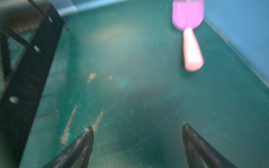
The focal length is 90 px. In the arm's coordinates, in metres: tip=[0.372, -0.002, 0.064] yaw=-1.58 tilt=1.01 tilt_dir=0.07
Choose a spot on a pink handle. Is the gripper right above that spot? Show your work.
Pink handle: at (189, 29)
Where the gripper would land: (138, 132)
Error right in the image ≈ 0.118 m
Error up in the image ≈ 0.183 m
Image right, in the arm's axes = (cos(yaw), sin(yaw)) = (cos(-1.58), sin(-1.58)) = (-0.009, -1.000)
Image up, in the arm's axes = (-sin(yaw), cos(yaw)) = (1.000, -0.009)
Move = error right × image right + error up × image up = 0.118 × (-0.009, -1.000) + 0.183 × (1.000, -0.009) = (0.182, -0.120) m
Target = tip + move = (0.372, -0.002) + (0.182, -0.120) = (0.554, -0.122) m
Distance to move = √(0.182² + (-0.120)²) = 0.218 m
Lined up (within 0.02 m)? 0.218 ≥ 0.02, so no
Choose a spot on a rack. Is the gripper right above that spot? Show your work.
Rack: at (29, 65)
Where the gripper would land: (138, 132)
Error right in the image ≈ -0.169 m
Error up in the image ≈ 0.089 m
Image right, in the arm's axes = (cos(yaw), sin(yaw)) = (cos(-1.58), sin(-1.58)) = (-0.009, -1.000)
Image up, in the arm's axes = (-sin(yaw), cos(yaw)) = (1.000, -0.009)
Move = error right × image right + error up × image up = -0.169 × (-0.009, -1.000) + 0.089 × (1.000, -0.009) = (0.091, 0.168) m
Target = tip + move = (0.372, -0.002) + (0.091, 0.168) = (0.463, 0.166) m
Distance to move = √(0.091² + 0.168²) = 0.191 m
Lined up (within 0.02 m)? 0.191 ≥ 0.02, so no
